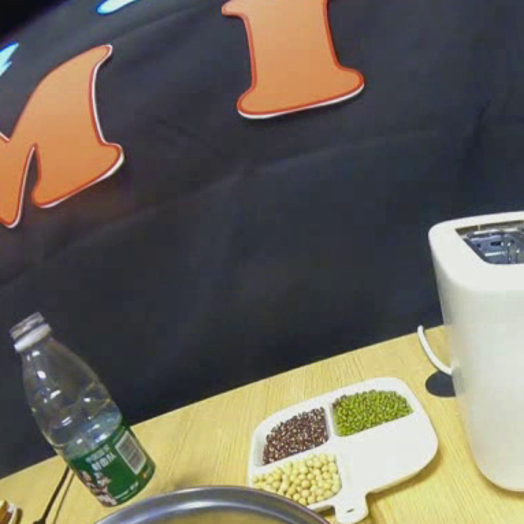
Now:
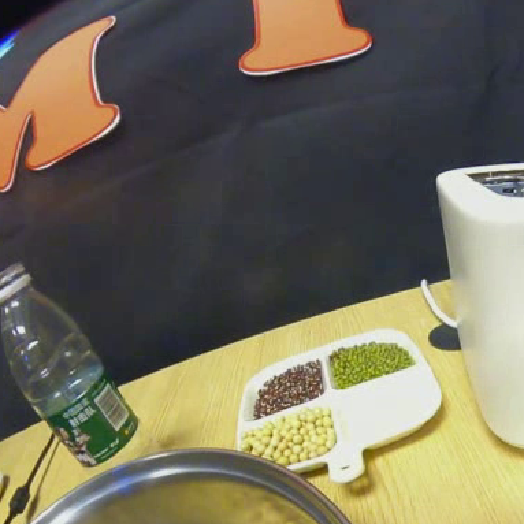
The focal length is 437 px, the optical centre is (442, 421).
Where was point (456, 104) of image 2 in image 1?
[446, 149]
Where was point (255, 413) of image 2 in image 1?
[264, 459]
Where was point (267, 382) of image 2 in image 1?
[274, 428]
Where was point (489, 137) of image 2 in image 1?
[478, 179]
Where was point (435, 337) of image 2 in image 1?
[432, 384]
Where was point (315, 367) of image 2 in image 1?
[319, 414]
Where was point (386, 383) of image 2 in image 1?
[386, 431]
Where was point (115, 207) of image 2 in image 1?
[122, 251]
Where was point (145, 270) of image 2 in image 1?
[152, 313]
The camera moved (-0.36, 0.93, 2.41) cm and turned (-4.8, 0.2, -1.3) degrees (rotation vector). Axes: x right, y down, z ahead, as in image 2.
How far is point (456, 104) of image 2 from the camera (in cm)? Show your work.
Match in image 1: (446, 149)
Lens distortion: too large to triangulate
Depth ~ 41.8 cm
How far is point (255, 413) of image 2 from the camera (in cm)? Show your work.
Match in image 1: (264, 459)
Lens distortion: too large to triangulate
Depth ~ 33.6 cm
